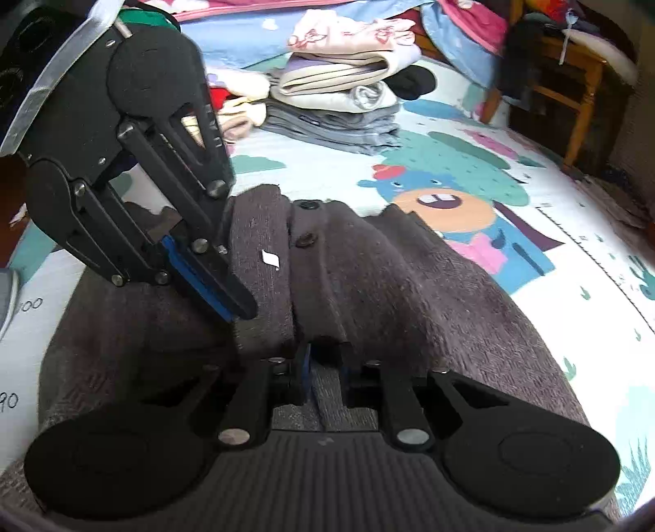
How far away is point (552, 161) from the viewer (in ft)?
2.434

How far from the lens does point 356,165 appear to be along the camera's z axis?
42.8cm

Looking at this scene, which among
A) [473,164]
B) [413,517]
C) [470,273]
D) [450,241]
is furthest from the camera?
[473,164]

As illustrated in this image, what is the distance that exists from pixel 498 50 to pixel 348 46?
0.865 metres

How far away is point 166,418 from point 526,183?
0.672m

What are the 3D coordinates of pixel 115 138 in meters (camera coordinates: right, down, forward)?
(-0.095, -0.063, 0.102)

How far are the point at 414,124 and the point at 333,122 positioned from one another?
0.357 m

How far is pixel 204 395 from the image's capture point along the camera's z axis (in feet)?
0.220

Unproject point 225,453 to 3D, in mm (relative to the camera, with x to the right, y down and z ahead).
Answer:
(-20, 34, 49)

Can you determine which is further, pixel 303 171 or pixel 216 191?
pixel 303 171

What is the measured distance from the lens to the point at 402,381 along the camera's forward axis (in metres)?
0.080

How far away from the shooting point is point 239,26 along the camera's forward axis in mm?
482

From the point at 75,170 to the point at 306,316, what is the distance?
0.143 metres

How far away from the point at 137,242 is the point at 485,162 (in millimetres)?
644

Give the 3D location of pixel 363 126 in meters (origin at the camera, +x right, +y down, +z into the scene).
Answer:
(0.057, -0.231, 0.425)

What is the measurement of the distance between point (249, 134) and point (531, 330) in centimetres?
51.2

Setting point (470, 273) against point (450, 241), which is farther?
point (450, 241)

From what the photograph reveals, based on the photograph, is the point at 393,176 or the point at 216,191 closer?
the point at 216,191

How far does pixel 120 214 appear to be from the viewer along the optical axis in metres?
0.128

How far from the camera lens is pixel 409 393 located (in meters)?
0.073

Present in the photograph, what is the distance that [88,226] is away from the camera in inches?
4.95

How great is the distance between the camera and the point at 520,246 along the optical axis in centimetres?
32.8

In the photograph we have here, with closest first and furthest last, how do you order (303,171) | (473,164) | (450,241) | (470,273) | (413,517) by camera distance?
(413,517)
(470,273)
(450,241)
(303,171)
(473,164)
